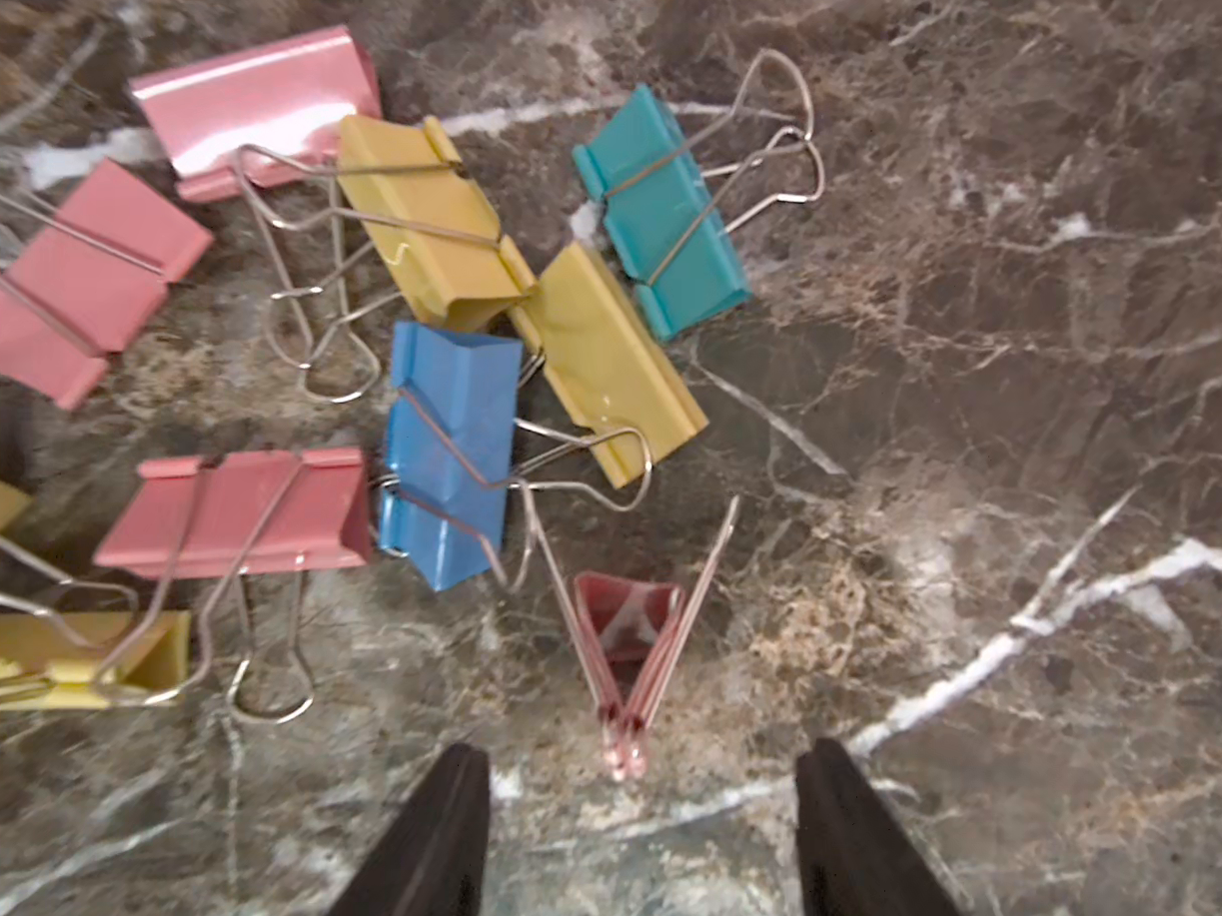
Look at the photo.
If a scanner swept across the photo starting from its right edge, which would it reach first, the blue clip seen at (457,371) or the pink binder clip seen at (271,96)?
the blue clip
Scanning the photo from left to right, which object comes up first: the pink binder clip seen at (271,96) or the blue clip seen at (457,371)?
the pink binder clip
